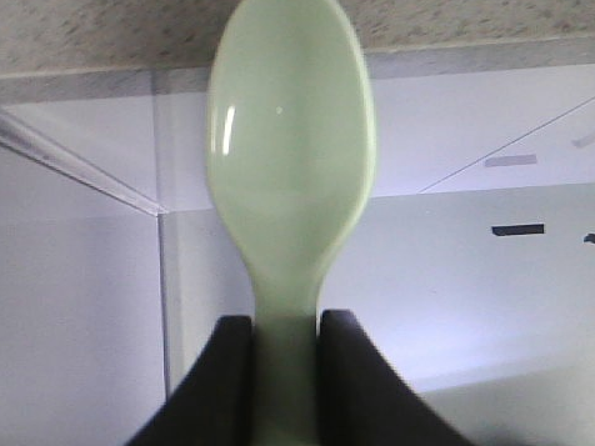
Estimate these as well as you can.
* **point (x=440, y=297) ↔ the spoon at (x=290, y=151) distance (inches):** 44.1
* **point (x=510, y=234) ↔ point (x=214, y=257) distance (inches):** 22.2
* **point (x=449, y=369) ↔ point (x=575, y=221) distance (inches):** 14.5
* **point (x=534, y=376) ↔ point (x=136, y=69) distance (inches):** 43.8
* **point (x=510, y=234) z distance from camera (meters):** 1.199
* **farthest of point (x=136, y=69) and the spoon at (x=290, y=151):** point (x=136, y=69)
